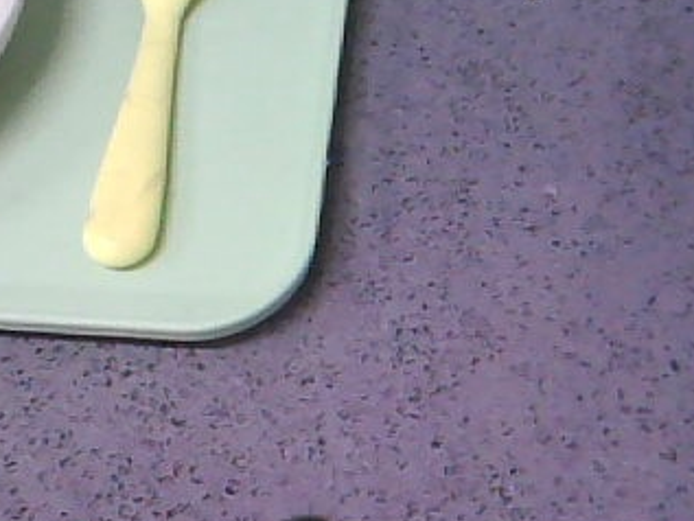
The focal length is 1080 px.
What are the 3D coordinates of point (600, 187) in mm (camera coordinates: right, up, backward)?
(75, 21, -328)

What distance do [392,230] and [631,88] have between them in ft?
0.298

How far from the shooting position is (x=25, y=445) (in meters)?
0.287

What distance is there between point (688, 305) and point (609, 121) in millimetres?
68

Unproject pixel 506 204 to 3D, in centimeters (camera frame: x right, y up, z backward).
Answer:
(4.7, 1.6, -32.6)

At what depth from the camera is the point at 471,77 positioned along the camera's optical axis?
1.163 feet

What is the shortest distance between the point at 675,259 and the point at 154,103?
16.5 cm

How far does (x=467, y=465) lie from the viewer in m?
0.280

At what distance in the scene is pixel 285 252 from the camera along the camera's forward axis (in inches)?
12.14

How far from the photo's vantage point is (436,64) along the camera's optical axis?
0.358 m

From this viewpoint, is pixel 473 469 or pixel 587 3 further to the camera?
pixel 587 3

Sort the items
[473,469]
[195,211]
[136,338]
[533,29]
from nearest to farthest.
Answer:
[473,469], [136,338], [195,211], [533,29]

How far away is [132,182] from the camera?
32.5 centimetres

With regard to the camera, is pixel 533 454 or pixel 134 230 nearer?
pixel 533 454

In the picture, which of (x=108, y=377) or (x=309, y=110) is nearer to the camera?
(x=108, y=377)

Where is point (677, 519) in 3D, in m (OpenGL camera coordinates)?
(0.081, -0.064, -0.271)

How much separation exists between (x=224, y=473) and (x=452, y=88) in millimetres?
148

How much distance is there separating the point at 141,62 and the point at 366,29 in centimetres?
7.6

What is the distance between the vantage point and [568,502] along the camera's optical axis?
274 mm

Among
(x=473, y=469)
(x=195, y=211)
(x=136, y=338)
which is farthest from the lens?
(x=195, y=211)

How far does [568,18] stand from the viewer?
36.7cm

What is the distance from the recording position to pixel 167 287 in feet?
1.018

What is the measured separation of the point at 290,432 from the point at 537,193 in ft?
0.346
